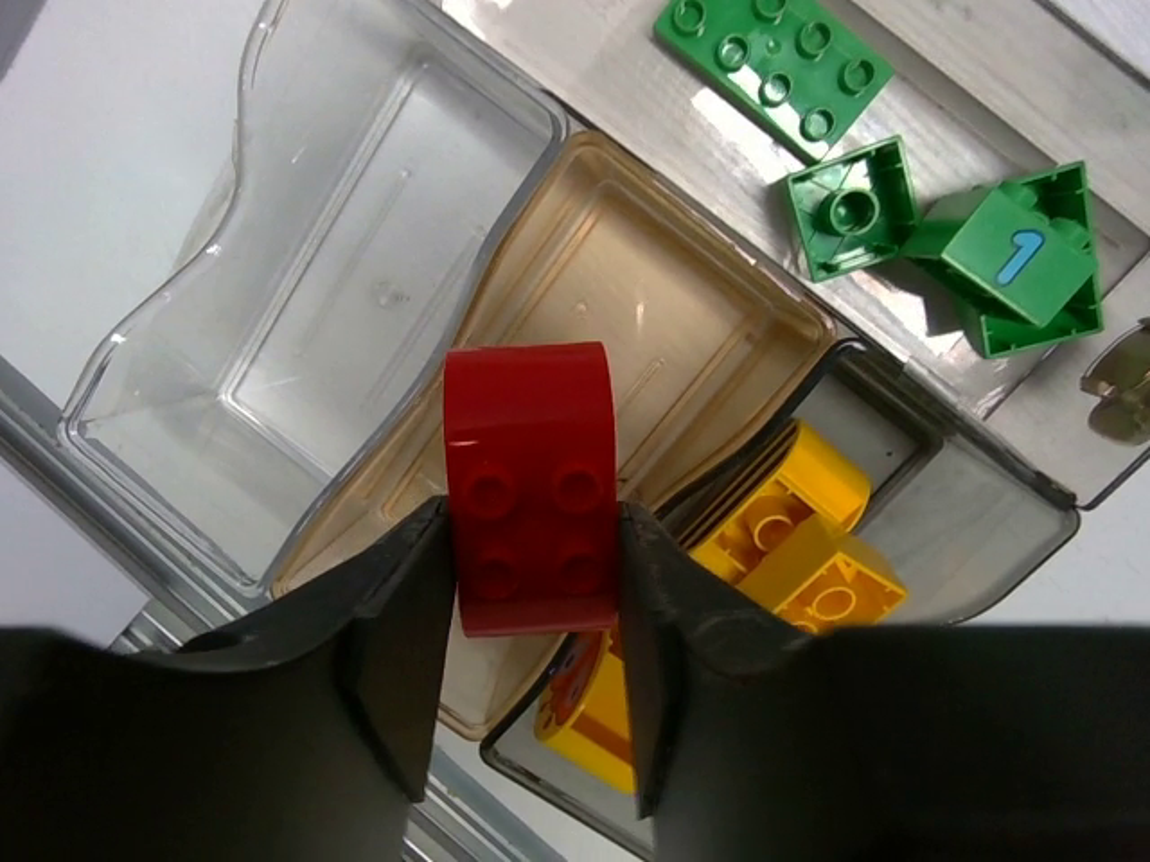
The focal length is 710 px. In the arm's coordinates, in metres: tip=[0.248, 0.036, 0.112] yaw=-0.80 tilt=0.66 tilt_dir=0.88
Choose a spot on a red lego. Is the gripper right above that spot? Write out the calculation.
Red lego: pixel (529, 412)
Spot straight below the gripper: (536, 517)
Error right in the image ≈ 0.000 m
Error up in the image ≈ 0.025 m
Image right, in the arm's axes = (cos(yaw), sin(yaw)) = (cos(-0.80), sin(-0.80)) = (0.697, -0.717)
Image up, in the arm's axes = (-sin(yaw), cos(yaw)) = (0.717, 0.697)
Move = error right × image right + error up × image up = 0.000 × (0.697, -0.717) + 0.025 × (0.717, 0.697) = (0.018, 0.017) m
Target = tip + move = (0.248, 0.036) + (0.018, 0.017) = (0.266, 0.053) m
Length of the move = √(0.018² + 0.017²) = 0.025 m
Lined up (within 0.02 m)? 0.025 ≥ 0.02, so no
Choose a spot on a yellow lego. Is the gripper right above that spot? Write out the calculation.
Yellow lego: pixel (823, 579)
Spot straight below the gripper: (536, 517)
Error right in the image ≈ 0.076 m
Error up in the image ≈ -0.035 m
Image right, in the arm's axes = (cos(yaw), sin(yaw)) = (cos(-0.80), sin(-0.80)) = (0.697, -0.717)
Image up, in the arm's axes = (-sin(yaw), cos(yaw)) = (0.717, 0.697)
Move = error right × image right + error up × image up = 0.076 × (0.697, -0.717) + (-0.035) × (0.717, 0.697) = (0.028, -0.079) m
Target = tip + move = (0.248, 0.036) + (0.028, -0.079) = (0.276, -0.043) m
Length of the move = √(0.028² + (-0.079)²) = 0.084 m
Lined up (within 0.02 m)? 0.084 ≥ 0.02, so no
